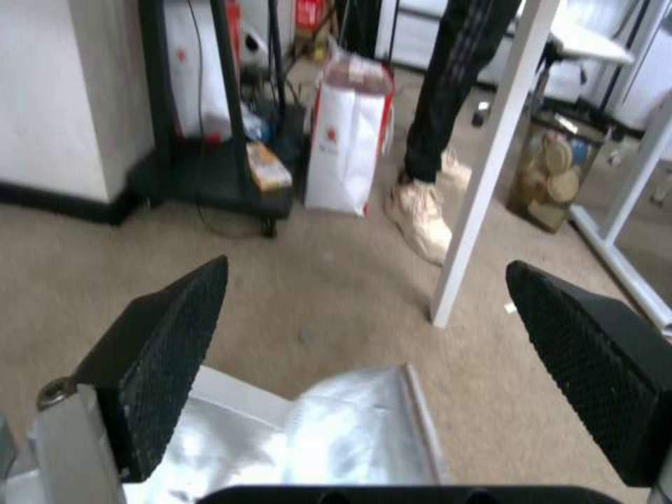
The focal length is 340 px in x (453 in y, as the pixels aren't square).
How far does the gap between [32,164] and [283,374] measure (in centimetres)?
70.0

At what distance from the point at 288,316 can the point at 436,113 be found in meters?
0.583

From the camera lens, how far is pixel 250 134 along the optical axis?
1076 mm

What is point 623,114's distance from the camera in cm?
229.2

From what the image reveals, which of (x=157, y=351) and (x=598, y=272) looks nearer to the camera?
(x=157, y=351)

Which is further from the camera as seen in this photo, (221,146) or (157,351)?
(221,146)

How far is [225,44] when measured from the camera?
76.3 cm

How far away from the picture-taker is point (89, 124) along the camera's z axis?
73.0 cm

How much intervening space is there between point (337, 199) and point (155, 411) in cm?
96.0

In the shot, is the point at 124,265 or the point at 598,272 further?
the point at 598,272

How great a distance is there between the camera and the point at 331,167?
0.964m

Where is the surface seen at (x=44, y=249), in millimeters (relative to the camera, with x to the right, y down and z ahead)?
(-644, -8, 742)

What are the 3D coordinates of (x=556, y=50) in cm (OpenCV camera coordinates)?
(104.3, -72.3, 159.0)

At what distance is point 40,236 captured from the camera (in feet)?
2.524

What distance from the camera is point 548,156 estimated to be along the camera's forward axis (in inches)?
44.64

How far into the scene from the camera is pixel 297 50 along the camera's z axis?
7.197 feet

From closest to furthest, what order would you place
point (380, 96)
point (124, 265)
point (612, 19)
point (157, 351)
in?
point (157, 351) → point (124, 265) → point (380, 96) → point (612, 19)

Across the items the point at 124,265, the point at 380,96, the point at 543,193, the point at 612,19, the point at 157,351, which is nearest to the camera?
the point at 157,351

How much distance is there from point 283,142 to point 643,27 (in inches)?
96.19

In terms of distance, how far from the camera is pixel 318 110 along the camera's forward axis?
0.897m

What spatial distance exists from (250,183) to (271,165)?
7.8cm

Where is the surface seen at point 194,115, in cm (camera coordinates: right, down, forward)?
(-39.0, -28.4, 92.7)

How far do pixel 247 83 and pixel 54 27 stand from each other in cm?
72.5
